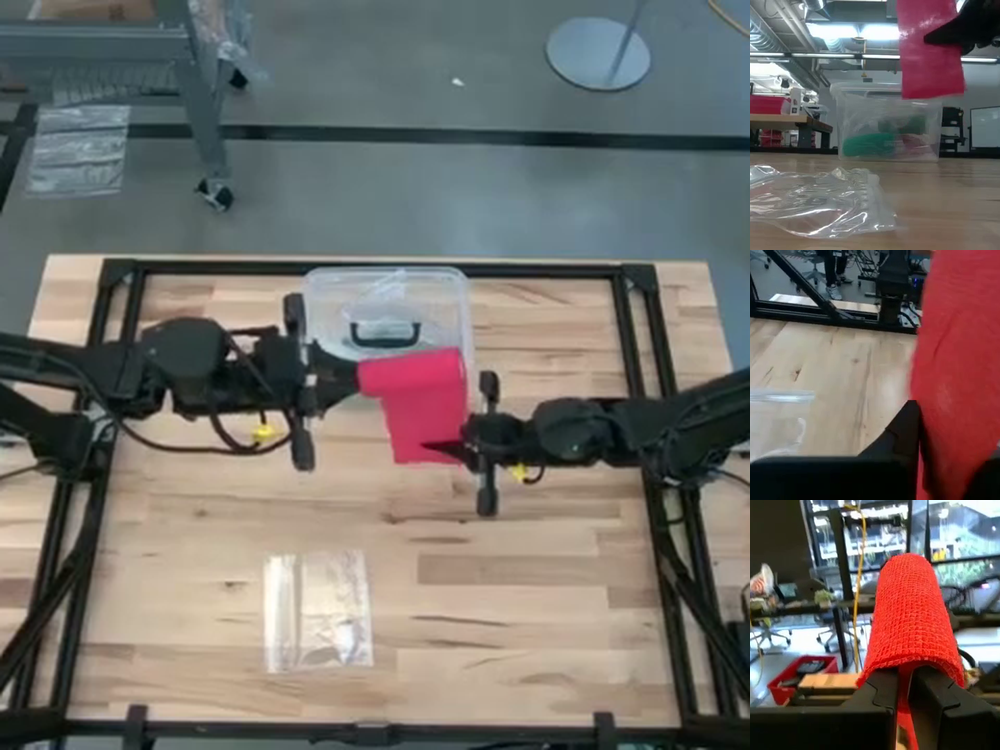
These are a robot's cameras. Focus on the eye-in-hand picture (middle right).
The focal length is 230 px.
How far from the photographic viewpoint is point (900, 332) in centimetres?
60.0

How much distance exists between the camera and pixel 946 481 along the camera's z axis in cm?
6.1

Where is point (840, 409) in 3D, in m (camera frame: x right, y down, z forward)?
(-0.055, 0.057, 0.370)

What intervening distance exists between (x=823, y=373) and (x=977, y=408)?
39.9 cm

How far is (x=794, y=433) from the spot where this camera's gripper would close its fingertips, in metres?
0.266

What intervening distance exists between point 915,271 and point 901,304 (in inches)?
3.44

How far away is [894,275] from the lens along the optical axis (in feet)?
1.676

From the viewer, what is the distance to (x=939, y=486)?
0.068 m

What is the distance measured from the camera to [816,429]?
33.6 cm

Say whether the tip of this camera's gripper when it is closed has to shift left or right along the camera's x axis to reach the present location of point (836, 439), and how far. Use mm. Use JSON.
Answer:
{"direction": "left", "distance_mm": 75}

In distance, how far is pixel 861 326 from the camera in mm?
595

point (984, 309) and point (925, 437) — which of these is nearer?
point (984, 309)

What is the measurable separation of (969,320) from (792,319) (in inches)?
23.34

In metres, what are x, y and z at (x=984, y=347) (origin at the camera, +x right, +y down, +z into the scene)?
(0.031, -0.008, 0.060)

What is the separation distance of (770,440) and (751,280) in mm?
434

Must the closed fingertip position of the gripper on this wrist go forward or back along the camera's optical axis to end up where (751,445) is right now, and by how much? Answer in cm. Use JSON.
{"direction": "forward", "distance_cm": 20.0}

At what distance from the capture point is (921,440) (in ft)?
0.278

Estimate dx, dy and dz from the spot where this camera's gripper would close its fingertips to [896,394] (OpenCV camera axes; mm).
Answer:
(21, 18, 301)

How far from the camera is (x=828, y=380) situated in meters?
0.425

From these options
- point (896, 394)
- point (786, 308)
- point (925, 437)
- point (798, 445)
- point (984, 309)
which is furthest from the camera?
point (786, 308)

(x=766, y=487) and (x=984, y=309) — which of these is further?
(x=984, y=309)

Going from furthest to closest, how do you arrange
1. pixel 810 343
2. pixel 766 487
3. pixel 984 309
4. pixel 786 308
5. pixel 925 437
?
1. pixel 786 308
2. pixel 810 343
3. pixel 925 437
4. pixel 984 309
5. pixel 766 487

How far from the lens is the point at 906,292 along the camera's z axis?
0.528m

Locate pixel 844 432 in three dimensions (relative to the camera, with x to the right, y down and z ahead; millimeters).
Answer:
(-43, 85, 335)

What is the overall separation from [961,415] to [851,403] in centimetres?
32.8

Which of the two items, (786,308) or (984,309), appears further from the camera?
(786,308)
